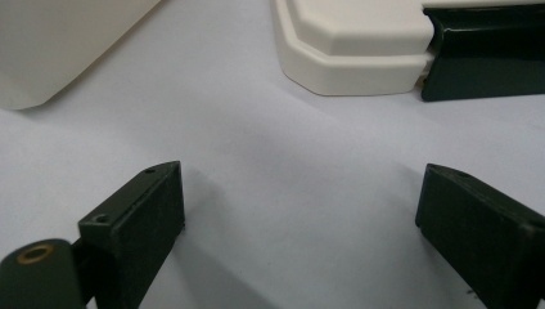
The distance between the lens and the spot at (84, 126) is 120 millimetres.
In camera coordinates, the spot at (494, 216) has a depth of 59 millimetres.
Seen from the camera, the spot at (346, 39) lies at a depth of 106 millimetres.
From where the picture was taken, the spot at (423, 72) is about 117 millimetres away.
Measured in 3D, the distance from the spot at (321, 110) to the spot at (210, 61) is 60 millimetres.
